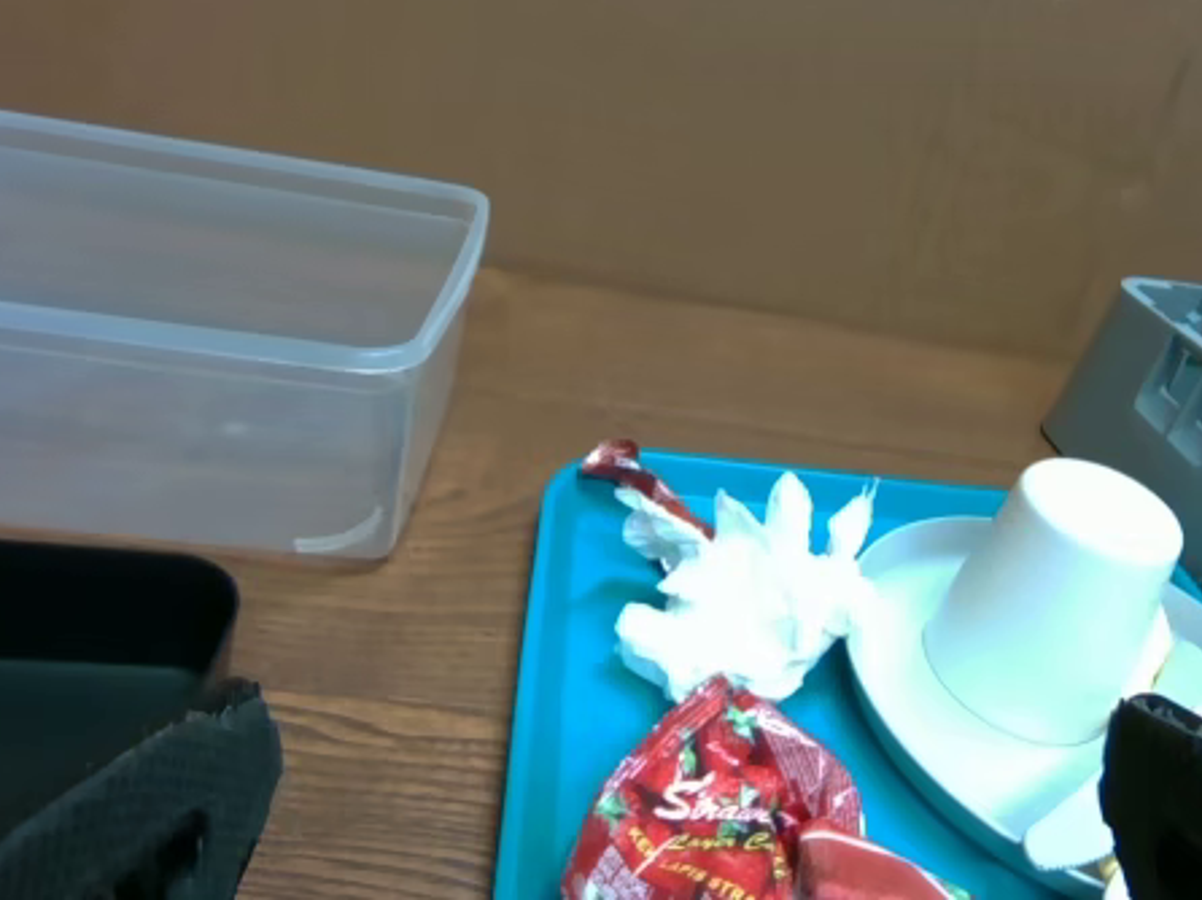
**Question:** Moving from the red wrapper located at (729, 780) to the white cup, does the horizontal pixel coordinate increase?
**Answer:** yes

**Question:** If I pad the canvas so the white cup ends up centred, which side needs no padding, right or left?
**Answer:** left

**Question:** If y increases upward from the bottom of the image, is the y of the red wrapper minus the y of the white cup positive or negative?
**Answer:** negative

